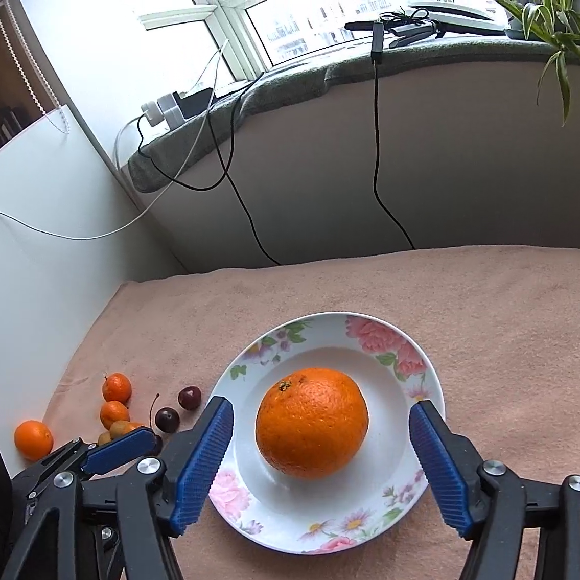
If the dark cherry near 189,397 were turned to face the large orange near 311,418, would it be facing to the right or left in the photo? Answer: right
If the dark cherry near 189,397 and the large orange near 311,418 were slid sideways until both sat on one line of sight from the camera, which would be hidden behind the other, the large orange near 311,418 or the dark cherry near 189,397? Answer: the dark cherry
Which way, left or right, would the dark cherry near 189,397 travel in the picture if someone kicked it straight away from the large orange near 311,418? Answer: left
